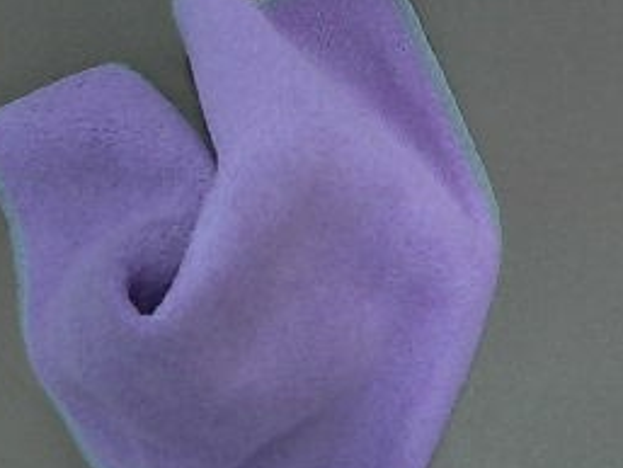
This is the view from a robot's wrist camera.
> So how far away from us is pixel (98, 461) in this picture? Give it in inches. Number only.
14.3
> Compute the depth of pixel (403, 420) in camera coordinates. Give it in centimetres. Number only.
33.8
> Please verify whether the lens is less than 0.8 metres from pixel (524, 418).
Yes.
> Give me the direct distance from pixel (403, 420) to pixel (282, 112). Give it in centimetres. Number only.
10.9
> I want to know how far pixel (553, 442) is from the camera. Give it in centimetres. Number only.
34.6
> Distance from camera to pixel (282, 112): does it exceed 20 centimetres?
Yes.
